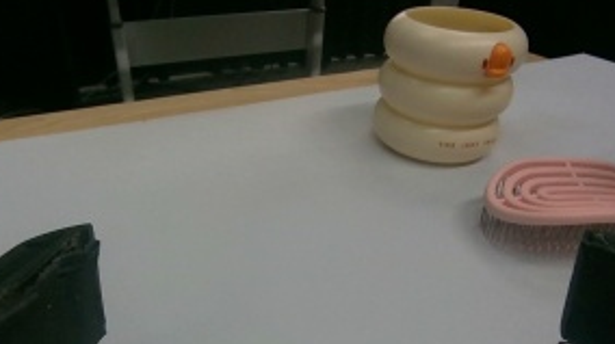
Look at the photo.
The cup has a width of 3.8 inches.
